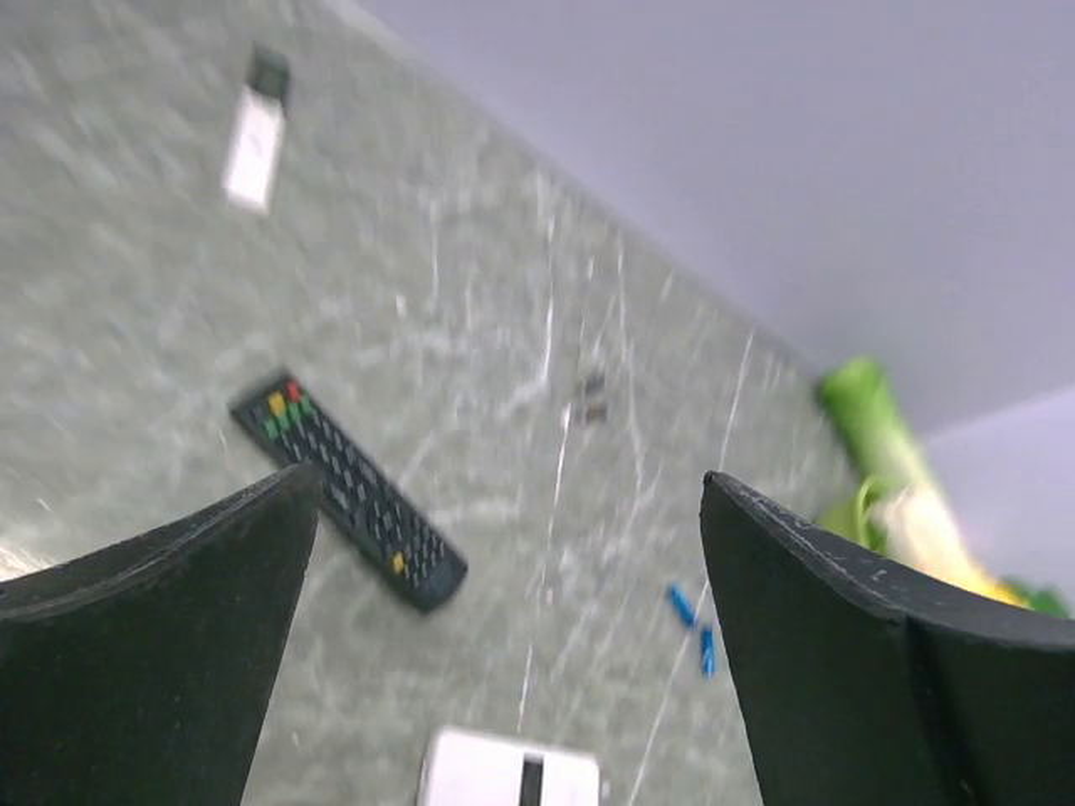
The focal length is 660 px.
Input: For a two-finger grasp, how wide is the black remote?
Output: Approximately 4.4 centimeters.
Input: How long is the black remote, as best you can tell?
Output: Approximately 18.4 centimeters.
